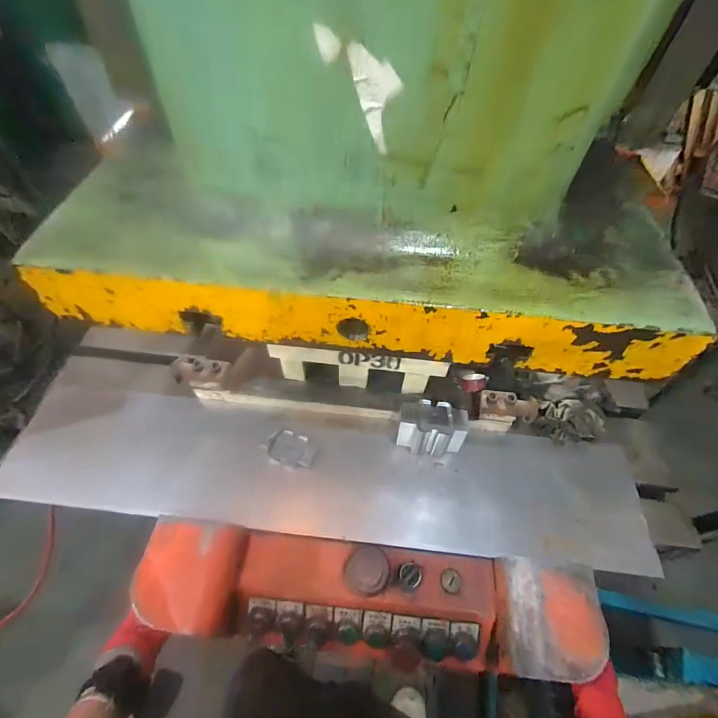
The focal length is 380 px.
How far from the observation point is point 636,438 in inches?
24.79

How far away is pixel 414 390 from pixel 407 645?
0.358 meters

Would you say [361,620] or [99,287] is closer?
[99,287]

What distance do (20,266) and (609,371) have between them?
0.556 metres

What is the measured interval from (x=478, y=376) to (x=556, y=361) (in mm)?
288

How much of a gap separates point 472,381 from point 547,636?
0.355 metres

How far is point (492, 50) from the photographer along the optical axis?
242mm

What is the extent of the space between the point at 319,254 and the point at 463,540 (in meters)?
0.482

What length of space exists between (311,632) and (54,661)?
128.0cm

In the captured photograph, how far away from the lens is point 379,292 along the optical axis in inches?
12.88

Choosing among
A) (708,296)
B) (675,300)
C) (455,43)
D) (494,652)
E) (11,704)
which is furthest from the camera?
(708,296)

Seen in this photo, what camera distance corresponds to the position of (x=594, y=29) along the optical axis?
0.784 feet

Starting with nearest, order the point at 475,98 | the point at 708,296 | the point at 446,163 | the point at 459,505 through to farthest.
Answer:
the point at 475,98 < the point at 446,163 < the point at 459,505 < the point at 708,296

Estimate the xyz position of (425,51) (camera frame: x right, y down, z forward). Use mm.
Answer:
(43, -198, 243)

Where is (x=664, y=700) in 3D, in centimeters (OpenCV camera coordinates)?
(55.6, 62.2, 68.8)

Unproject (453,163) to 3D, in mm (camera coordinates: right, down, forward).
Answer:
(76, -156, 302)

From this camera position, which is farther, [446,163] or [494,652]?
[494,652]

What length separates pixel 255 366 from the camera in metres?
0.662

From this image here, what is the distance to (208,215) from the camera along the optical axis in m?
0.371

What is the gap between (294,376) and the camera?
25.77 inches

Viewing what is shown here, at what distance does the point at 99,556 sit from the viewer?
4.350 ft

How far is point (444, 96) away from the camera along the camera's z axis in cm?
26.4

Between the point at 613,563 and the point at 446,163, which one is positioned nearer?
the point at 446,163
